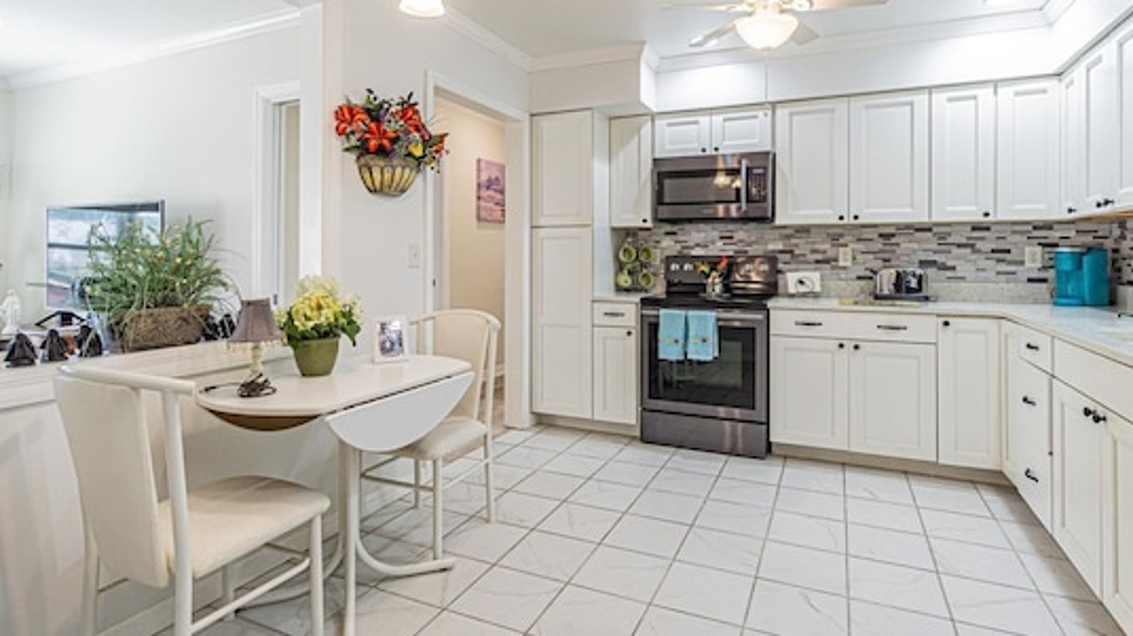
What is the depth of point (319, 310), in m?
1.976
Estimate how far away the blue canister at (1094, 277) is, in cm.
308.6
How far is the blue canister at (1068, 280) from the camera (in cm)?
313.3
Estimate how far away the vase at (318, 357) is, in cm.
200.4
